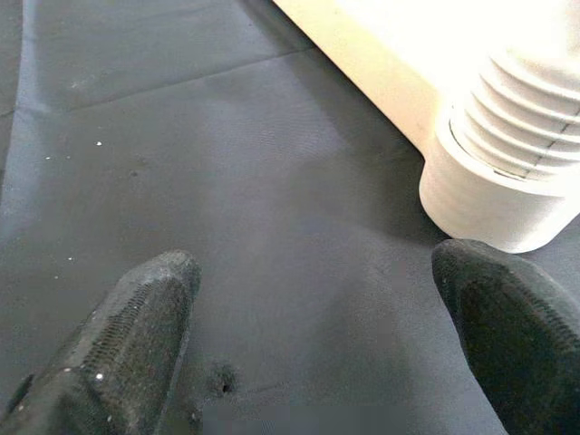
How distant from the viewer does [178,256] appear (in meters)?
0.094

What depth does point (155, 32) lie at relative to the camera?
266mm

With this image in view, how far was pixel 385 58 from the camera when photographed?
16.3 centimetres

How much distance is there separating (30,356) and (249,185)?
0.100 metres

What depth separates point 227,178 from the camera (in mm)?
169

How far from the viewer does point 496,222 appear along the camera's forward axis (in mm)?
118

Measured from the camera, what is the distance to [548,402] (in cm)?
6.1

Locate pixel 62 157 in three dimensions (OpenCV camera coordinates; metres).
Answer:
(-0.115, -0.030, 0.184)

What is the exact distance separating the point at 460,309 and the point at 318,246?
0.065m

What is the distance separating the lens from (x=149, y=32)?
0.268 metres

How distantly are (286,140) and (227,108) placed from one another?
4.3cm

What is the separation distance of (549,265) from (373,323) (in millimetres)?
68

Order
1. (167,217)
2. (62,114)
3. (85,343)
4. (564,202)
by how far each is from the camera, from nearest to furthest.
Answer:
1. (85,343)
2. (564,202)
3. (167,217)
4. (62,114)

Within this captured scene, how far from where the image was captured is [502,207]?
0.368ft

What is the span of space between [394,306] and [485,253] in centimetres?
5.1

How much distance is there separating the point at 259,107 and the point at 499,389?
17.0cm

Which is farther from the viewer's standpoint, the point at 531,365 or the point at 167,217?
the point at 167,217

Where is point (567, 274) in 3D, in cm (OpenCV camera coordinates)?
(9.7, 2.0, 12.9)

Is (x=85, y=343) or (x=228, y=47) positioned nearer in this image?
(x=85, y=343)

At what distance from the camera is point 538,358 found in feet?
0.204

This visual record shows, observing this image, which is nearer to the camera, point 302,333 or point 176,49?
point 302,333

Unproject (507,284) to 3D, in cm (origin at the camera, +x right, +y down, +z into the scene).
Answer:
(4.1, 1.3, 7.0)

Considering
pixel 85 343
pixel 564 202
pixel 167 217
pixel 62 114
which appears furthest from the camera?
pixel 62 114
